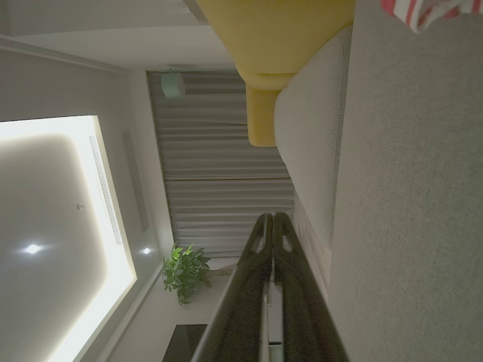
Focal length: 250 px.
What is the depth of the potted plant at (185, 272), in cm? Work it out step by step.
Real span ≈ 72.5 cm
Opposite edges: (165, 288), (205, 257)
Apparent span = √((205 − 165)² + (288 − 257)²) = 51 px
Depth = focal length × real span / apparent span = 250 × 72.5 / 51 = 355.4 cm
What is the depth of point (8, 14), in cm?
147.3
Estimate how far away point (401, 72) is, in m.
0.210
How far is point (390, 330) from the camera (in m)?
0.229
